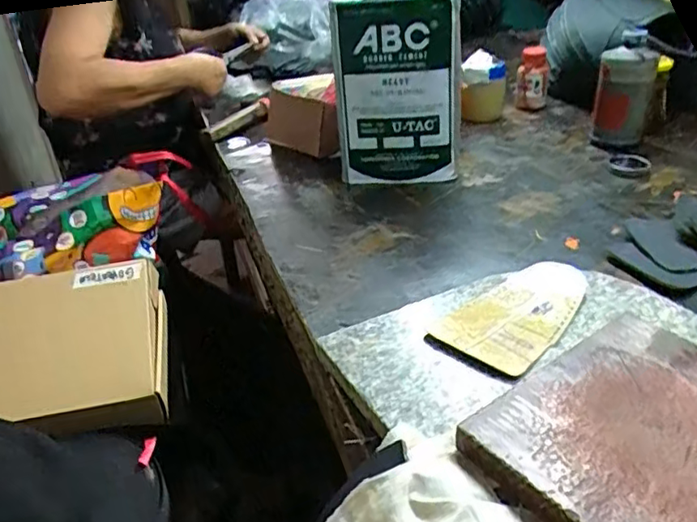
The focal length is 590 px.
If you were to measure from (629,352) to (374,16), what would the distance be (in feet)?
1.572

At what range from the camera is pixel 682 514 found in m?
0.293

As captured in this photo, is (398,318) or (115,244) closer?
(398,318)

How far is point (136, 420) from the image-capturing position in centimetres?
70.2

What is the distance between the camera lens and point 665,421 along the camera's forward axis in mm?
345

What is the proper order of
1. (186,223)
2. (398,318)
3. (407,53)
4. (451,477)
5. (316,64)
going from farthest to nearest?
(316,64) > (186,223) > (407,53) > (398,318) > (451,477)

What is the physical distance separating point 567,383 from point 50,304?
70.3 centimetres

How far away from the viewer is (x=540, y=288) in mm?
505

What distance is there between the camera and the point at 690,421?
34.4 centimetres

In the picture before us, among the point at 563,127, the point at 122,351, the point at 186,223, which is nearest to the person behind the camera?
the point at 122,351

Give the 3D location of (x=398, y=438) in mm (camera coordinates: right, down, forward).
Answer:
(32, 112, 373)

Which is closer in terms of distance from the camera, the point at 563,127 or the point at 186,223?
the point at 563,127

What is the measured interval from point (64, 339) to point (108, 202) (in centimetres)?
24.0

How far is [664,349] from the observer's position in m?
0.400

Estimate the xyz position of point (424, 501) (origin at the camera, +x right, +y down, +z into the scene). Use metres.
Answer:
(0.042, 0.134, 0.329)

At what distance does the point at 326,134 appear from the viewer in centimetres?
90.8

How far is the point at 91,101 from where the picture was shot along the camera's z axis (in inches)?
41.40

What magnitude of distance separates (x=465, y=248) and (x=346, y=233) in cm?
13.9

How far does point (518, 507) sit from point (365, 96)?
1.833 ft

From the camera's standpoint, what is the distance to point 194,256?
2106mm

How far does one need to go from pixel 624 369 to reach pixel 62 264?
0.825 m

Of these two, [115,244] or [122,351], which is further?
[115,244]

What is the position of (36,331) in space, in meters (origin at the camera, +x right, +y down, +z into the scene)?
(-0.443, 0.099, 0.835)
